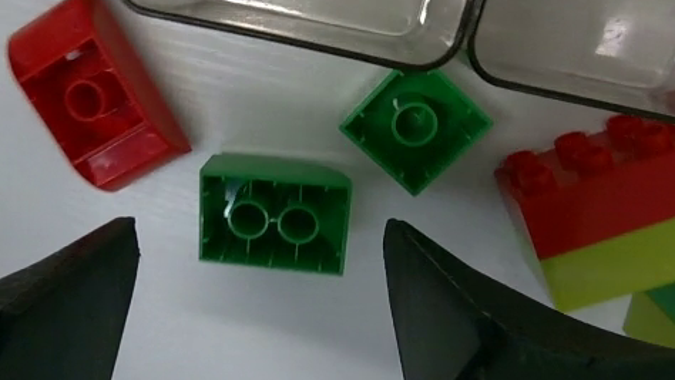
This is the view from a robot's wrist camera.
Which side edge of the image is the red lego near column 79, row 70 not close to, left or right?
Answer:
right
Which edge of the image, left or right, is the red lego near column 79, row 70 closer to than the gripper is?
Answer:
left
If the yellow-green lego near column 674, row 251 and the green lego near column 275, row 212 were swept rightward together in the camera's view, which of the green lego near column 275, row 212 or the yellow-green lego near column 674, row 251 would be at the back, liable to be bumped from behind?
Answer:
the green lego
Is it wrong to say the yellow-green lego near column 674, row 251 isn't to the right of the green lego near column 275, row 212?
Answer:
yes
